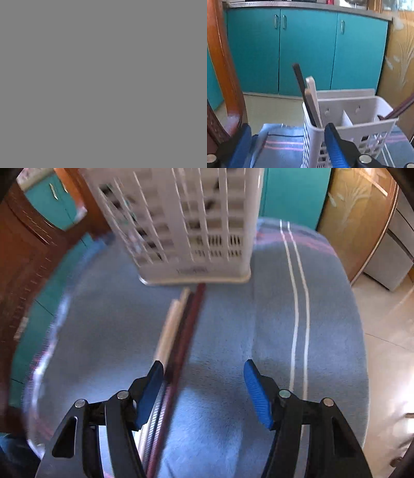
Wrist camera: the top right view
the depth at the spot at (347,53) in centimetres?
It's 131 cm away.

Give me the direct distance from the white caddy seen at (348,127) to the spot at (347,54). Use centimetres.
Close to 117 cm.

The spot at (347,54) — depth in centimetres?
About 132 cm from the camera.

